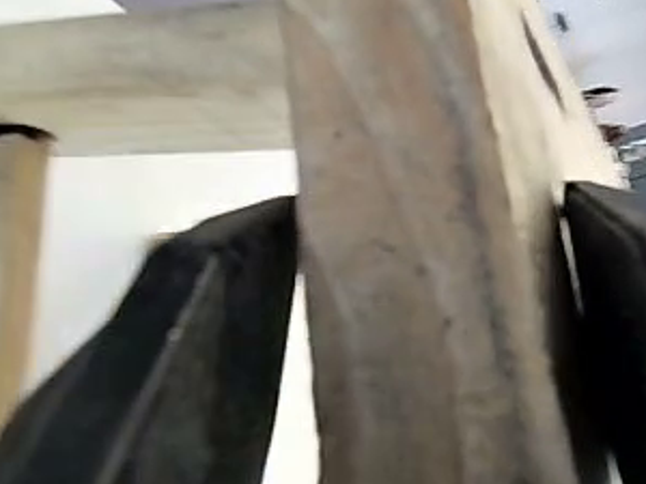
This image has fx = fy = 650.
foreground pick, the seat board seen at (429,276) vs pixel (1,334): seat board seen at (429,276)
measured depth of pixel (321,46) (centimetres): 8
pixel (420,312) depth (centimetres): 7
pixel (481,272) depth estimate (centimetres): 7
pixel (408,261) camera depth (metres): 0.07
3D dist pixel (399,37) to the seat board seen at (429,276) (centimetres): 3
